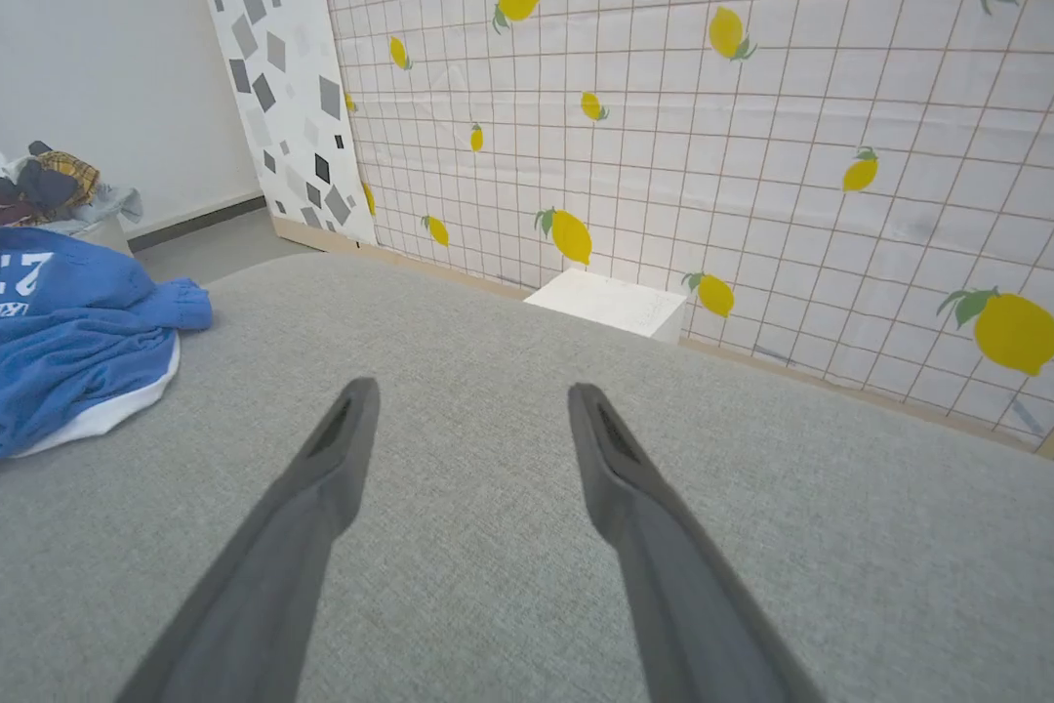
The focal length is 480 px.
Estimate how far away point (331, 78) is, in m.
1.07
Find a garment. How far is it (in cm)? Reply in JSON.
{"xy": [37, 342], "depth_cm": 26.3}
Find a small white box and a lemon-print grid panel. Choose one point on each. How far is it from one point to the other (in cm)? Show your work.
Small white box: pixel (612, 298), depth: about 78.9 cm
Lemon-print grid panel: pixel (710, 165), depth: about 65.4 cm
Gap in the image plane: about 19.2 cm
Depth gap = 78.9 - 65.4 = 13.5 cm
Distance = sqrt(gap in the image plane^2 + depth gap^2) = sqrt(19.2^2 + 13.5^2) = 23.5 cm
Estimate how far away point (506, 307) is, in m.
0.36
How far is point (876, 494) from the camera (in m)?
0.19
